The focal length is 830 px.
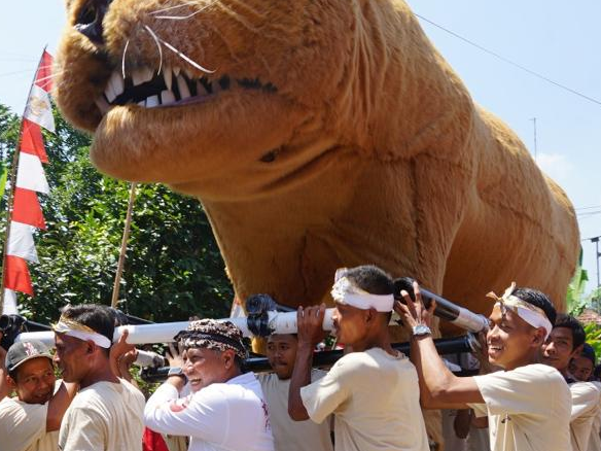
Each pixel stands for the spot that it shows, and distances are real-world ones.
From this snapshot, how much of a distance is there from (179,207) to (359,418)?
10186 millimetres

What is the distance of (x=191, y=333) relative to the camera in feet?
10.6

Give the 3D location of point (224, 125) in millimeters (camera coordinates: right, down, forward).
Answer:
(-284, -368, 3107)

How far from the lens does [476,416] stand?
13.2 ft

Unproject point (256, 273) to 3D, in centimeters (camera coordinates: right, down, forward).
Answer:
(-23, 25, 433)

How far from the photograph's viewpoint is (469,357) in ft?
13.5

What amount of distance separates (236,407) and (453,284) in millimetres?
2482

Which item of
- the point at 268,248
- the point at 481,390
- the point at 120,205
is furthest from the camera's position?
the point at 120,205

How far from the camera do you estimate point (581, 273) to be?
1818 cm

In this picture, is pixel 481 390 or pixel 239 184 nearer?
pixel 481 390

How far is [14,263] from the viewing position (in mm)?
7842

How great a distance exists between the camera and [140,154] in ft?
10.1

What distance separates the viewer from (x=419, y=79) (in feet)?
13.6

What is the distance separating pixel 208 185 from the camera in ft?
11.7

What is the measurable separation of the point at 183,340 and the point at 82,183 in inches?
558

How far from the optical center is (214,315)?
531 inches

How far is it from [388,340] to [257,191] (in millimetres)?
944

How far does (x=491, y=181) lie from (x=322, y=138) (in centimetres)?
188

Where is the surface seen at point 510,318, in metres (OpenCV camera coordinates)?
(0.77, 0.35, 3.14)

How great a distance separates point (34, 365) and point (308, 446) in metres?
1.44

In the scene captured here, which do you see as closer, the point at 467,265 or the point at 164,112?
the point at 164,112

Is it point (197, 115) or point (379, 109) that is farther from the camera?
point (379, 109)

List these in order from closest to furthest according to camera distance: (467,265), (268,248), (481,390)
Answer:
1. (481,390)
2. (268,248)
3. (467,265)
